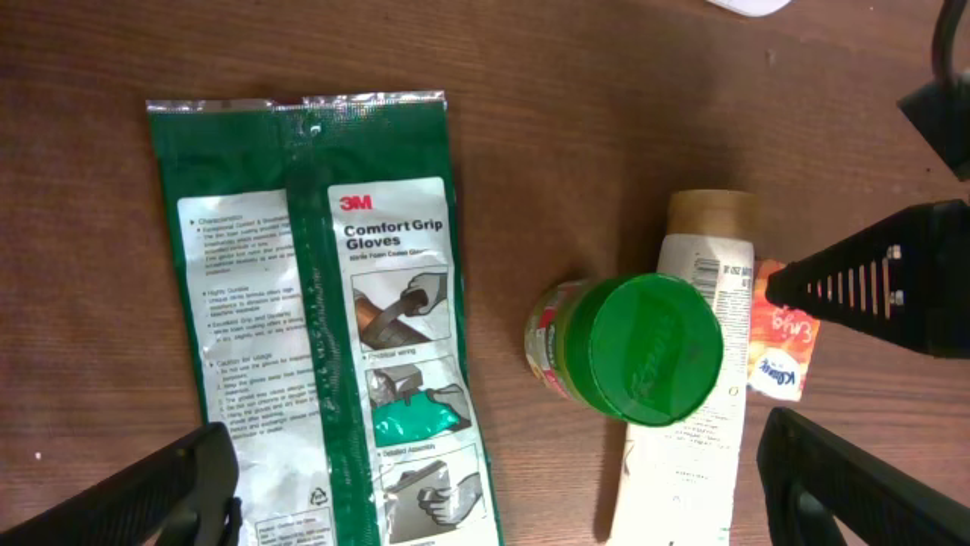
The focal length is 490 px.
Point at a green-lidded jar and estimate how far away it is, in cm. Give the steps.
Position in the image: (625, 342)
Edge pixels: (624, 278), (624, 419)
Apparent span = 419 − 278 = 141 px
Actual span ≈ 5.8 cm
Depth = focal length × actual span / apparent span = 490 × 5.8 / 141 = 20.2 cm
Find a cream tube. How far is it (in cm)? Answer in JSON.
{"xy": [675, 501], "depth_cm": 27.6}
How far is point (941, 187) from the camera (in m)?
0.38
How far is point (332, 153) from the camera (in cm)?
25.0
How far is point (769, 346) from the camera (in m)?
0.29
